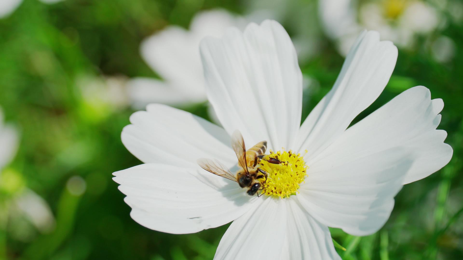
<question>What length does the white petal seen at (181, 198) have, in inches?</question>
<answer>around 1.2 in</answer>
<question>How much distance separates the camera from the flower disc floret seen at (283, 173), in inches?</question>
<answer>around 5.9 in</answer>
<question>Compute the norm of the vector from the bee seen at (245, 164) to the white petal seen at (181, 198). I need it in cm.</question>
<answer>around 1.7 cm</answer>
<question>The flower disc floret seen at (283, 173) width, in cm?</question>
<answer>around 1.1 cm</answer>
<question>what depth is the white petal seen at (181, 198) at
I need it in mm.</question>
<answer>around 144 mm</answer>
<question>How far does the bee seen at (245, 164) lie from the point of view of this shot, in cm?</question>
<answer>around 14.9 cm</answer>
